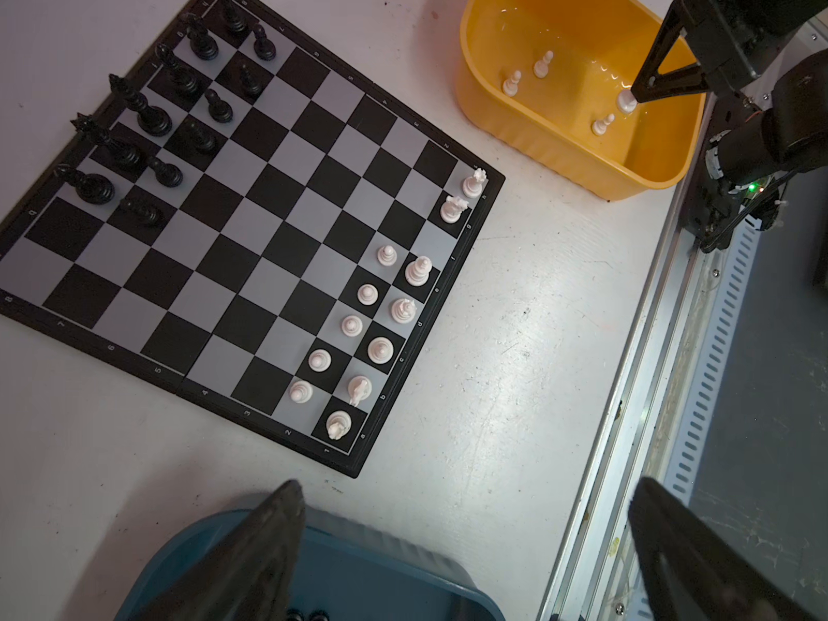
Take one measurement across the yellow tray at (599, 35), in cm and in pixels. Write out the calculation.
Physical size ≈ 24.9 cm
Edge pixels: (457, 99), (703, 99)
Size in pixels = 703 − 457 = 246 px
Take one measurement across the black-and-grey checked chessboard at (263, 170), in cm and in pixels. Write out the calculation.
Physical size ≈ 28.0 cm
Edge pixels: (157, 384), (324, 49)
Size in pixels = √((324 − 157)² + (384 − 49)²) = 374 px
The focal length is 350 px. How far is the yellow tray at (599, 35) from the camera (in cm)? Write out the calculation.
Distance from the camera = focal length × physical size / size in pixels = 350 × 24.9 / 246 = 35.4 cm
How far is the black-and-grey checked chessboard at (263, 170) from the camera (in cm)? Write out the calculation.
Distance from the camera = focal length × physical size / size in pixels = 350 × 28.0 / 374 = 26.2 cm
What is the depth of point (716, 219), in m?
0.409
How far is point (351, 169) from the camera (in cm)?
29.4
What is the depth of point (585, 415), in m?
0.353
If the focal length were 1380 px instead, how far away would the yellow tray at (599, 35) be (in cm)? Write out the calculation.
Distance from the camera = focal length × physical size / size in pixels = 1380 × 24.9 / 246 = 139.7 cm
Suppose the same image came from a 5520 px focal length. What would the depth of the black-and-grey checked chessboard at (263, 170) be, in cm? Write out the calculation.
Distance from the camera = focal length × physical size / size in pixels = 5520 × 28.0 / 374 = 413.3 cm
